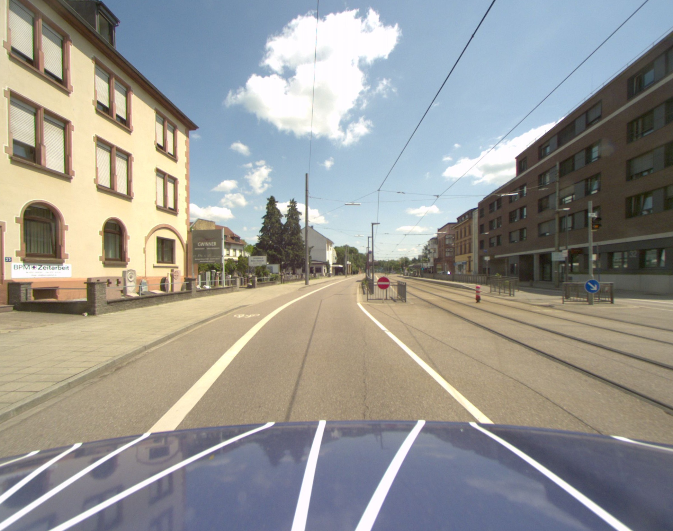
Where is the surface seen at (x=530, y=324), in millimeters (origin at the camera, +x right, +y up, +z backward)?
(5818, -1794, -9098)

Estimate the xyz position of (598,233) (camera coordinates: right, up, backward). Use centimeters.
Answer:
(2301, 274, -2709)

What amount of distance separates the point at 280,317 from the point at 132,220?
32.4 feet

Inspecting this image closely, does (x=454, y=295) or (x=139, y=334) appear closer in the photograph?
(x=139, y=334)

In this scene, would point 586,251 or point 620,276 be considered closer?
point 620,276

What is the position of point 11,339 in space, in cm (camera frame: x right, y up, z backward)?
(-743, -169, -626)

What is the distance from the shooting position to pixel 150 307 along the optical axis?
11.2 m

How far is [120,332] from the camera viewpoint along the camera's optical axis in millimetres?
7380

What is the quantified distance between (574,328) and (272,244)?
173 ft

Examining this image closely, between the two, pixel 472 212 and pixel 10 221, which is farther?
pixel 472 212

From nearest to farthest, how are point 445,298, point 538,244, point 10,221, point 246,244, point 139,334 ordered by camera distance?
point 139,334 → point 10,221 → point 445,298 → point 538,244 → point 246,244

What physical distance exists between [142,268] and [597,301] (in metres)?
22.5

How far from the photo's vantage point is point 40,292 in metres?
9.75

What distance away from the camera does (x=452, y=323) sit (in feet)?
30.3

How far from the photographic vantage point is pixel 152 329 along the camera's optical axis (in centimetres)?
792

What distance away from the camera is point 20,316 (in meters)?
8.73

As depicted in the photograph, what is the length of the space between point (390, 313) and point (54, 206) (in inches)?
515

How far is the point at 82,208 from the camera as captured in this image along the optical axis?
11474mm

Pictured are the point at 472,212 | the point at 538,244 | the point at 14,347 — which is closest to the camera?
the point at 14,347

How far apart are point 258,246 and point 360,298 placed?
146 feet

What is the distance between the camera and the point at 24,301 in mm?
8893

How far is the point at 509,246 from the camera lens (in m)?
44.5

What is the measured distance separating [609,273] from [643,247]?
8.85 feet
